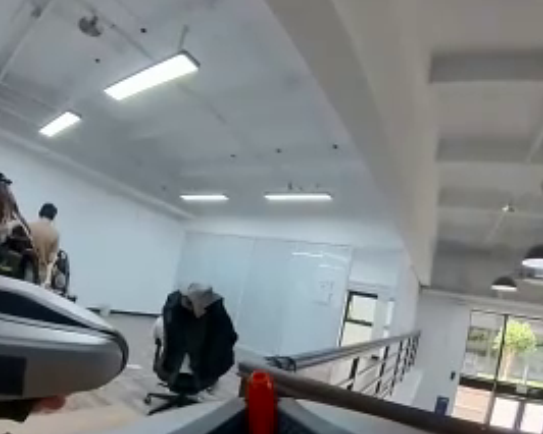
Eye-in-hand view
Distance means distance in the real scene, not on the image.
Point (x=250, y=312) and point (x=362, y=312) sit about 2.04 meters from each other.
Looking through the camera, point (x=250, y=312) is about 5.44 meters away.
The z-distance from the camera to point (x=84, y=206) is 5.11 meters.
From the viewpoint of this photo, point (x=199, y=192) is 6.03 meters away.
The camera sees point (x=329, y=239) at a depth of 5.36 meters.
From the lens, point (x=133, y=78) is about 2.45 meters away.
The nearer to the camera, of point (x=362, y=312) and point (x=397, y=131), is point (x=397, y=131).
